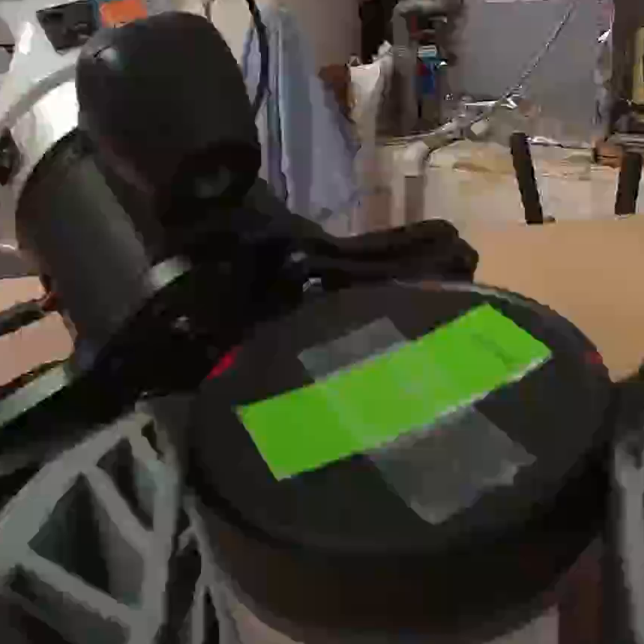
1. How wide must the gripper open to fit around the black lid (m)? Answer in a sentence.
That'd be about 0.059 metres.
2. How long is the green strip, as best you can tell (m)? Answer in a sentence.
It comes to about 0.046 metres.
